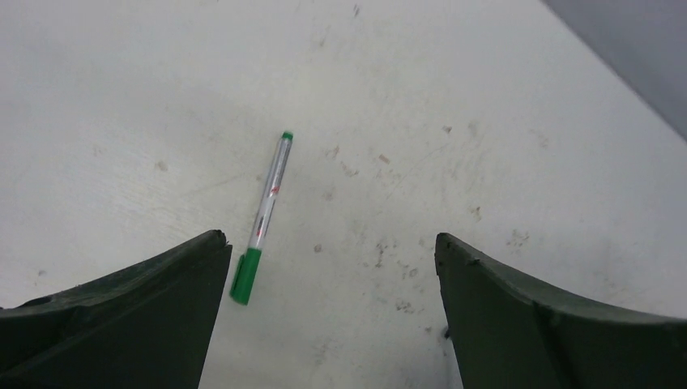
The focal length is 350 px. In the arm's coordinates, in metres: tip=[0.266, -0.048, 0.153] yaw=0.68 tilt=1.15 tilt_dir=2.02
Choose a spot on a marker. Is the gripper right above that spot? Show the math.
Marker: pixel (241, 285)
Spot straight below the gripper: (256, 253)
Gap right in the image ≈ -0.010 m
Gap up in the image ≈ -0.024 m
Image right, in the arm's axes = (cos(yaw), sin(yaw)) = (cos(0.68), sin(0.68)) = (0.778, 0.629)
Image up, in the arm's axes = (-sin(yaw), cos(yaw)) = (-0.629, 0.778)
Move = gap right · image right + gap up · image up = -0.010 · (0.778, 0.629) + (-0.024) · (-0.629, 0.778) = (0.007, -0.025) m
Target = tip + move = (0.266, -0.048) + (0.007, -0.025) = (0.273, -0.073) m
Distance to move = √(0.007² + (-0.025)²) = 0.026 m
Lined up (within 0.02 m)? 0.026 ≥ 0.02, so no
